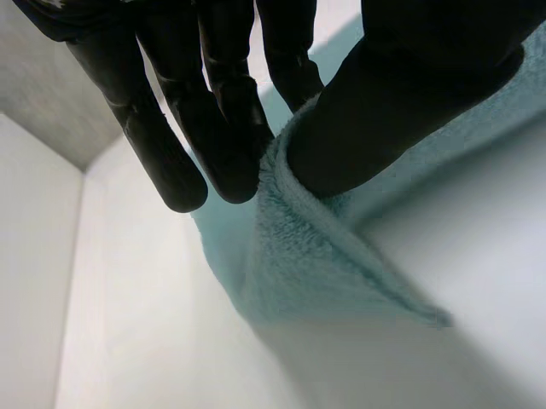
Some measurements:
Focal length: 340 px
- Estimate how far the point at (15, 242) lies from the point at (268, 355) in the physical scene.
A: 77cm
B: 38cm
- B
- Need depth of the point at (490, 283) from the camera.
A: 4cm
B: 8cm
C: 17cm
D: 36cm
- C
- Estimate, in the real 3D scene, the distance from the point at (63, 261) to the point at (211, 247).
A: 14cm
B: 7cm
C: 27cm
D: 3cm
- C
- Under 52cm from the camera, the point at (211, 247)?
A: Yes
B: No
- A
- Please report the distance between the lens and the point at (15, 242).
A: 23cm
B: 41cm
- B
